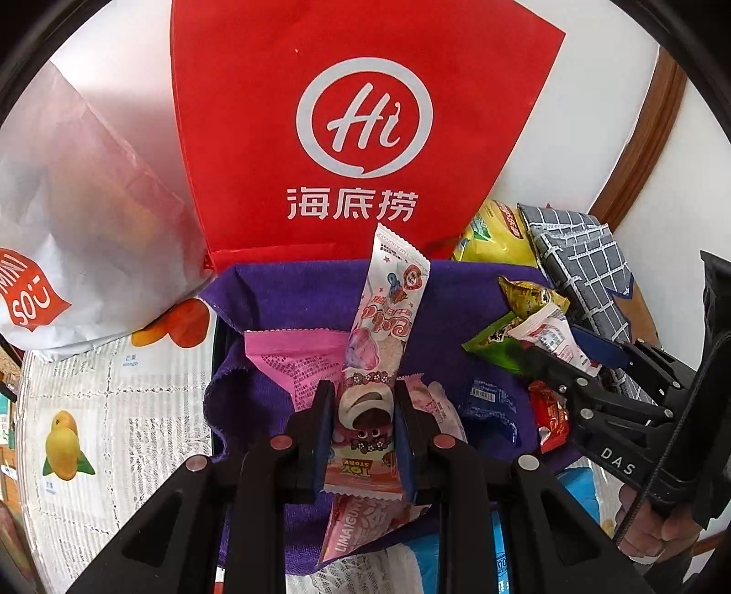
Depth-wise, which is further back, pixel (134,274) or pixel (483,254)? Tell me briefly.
pixel (483,254)
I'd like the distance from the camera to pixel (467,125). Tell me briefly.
About 0.144 m from the camera.
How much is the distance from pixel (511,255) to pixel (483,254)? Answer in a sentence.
It's about 0.045 m.
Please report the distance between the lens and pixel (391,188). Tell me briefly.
Close to 0.183 m.
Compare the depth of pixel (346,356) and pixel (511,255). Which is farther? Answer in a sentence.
Pixel (511,255) lies farther out.
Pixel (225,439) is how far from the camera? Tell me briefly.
0.132 m.
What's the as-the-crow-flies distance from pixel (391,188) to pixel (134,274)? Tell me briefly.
0.199 m or so.
